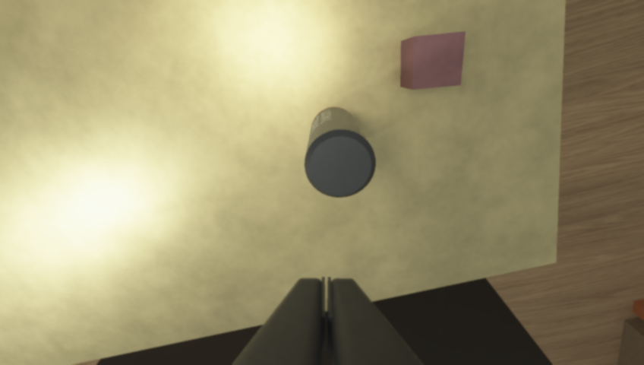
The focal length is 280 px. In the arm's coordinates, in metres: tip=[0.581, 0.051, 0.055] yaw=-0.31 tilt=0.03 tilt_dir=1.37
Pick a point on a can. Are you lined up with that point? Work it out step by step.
Can: pixel (338, 154)
Where the gripper would land: (324, 162)
Offset right in the image ≈ 0.011 m
Offset up in the image ≈ 0.006 m
Image right, in the arm's axes = (cos(yaw), sin(yaw)) = (cos(-0.31), sin(-0.31)) = (0.952, -0.305)
Image up, in the arm's axes = (-sin(yaw), cos(yaw)) = (0.305, 0.952)
Move = offset right × image right + offset up × image up = 0.011 × (0.952, -0.305) + 0.006 × (0.305, 0.952) = (0.012, 0.002) m
Target = tip + move = (0.581, 0.051) + (0.012, 0.002) = (0.593, 0.053) m
Length of the move = √(0.012² + 0.002²) = 0.012 m
Lined up (within 0.02 m)? 0.012 < 0.02, so yes
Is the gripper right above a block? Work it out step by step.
Block: pixel (432, 61)
Where the gripper would land: (324, 162)
Offset right in the image ≈ 0.099 m
Offset up in the image ≈ 0.070 m
Image right, in the arm's axes = (cos(yaw), sin(yaw)) = (cos(-0.31), sin(-0.31)) = (0.952, -0.305)
Image up, in the arm's axes = (-sin(yaw), cos(yaw)) = (0.305, 0.952)
Move = offset right × image right + offset up × image up = 0.099 × (0.952, -0.305) + 0.070 × (0.305, 0.952) = (0.116, 0.036) m
Target = tip + move = (0.581, 0.051) + (0.116, 0.036) = (0.697, 0.087) m
Length of the move = √(0.116² + 0.036²) = 0.121 m
Lined up (within 0.02 m)? 0.121 ≥ 0.02, so no
